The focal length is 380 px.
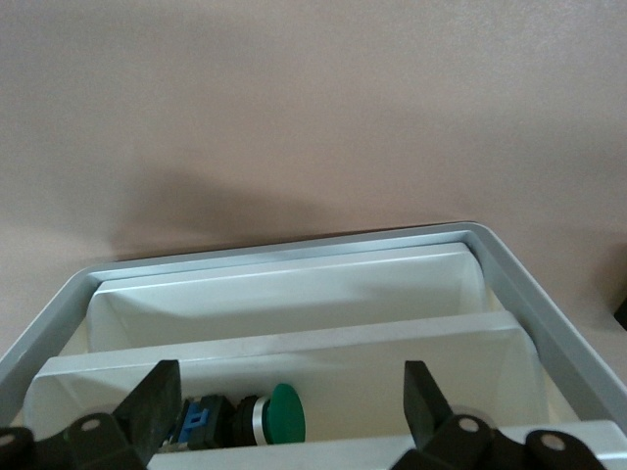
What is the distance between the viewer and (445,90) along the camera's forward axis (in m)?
0.21

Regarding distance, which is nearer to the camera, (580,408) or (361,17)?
(580,408)

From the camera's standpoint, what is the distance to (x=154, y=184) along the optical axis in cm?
24.6

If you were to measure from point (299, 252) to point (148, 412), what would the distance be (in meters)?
0.14

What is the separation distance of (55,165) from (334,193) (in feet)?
0.59

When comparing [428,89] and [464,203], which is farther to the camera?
[464,203]

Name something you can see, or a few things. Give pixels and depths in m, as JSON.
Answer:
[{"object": "green-capped button", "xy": [249, 418], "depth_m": 0.198}, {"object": "drawer", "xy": [294, 300], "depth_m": 0.264}]

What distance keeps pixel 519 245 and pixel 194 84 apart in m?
0.24

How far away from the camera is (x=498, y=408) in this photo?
200 mm

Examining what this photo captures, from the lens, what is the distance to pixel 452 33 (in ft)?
0.65

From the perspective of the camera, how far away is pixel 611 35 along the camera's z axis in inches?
7.87

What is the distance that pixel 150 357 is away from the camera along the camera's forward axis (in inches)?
7.70

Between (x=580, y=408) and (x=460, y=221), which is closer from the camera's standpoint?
(x=580, y=408)

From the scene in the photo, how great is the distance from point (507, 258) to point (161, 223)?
0.23m

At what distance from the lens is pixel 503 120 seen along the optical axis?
224 mm

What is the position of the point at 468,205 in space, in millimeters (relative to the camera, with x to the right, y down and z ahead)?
(102, -23, 253)

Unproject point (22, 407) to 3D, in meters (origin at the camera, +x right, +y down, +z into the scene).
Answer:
(-0.147, 0.084, 0.188)

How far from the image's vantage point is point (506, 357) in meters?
0.19
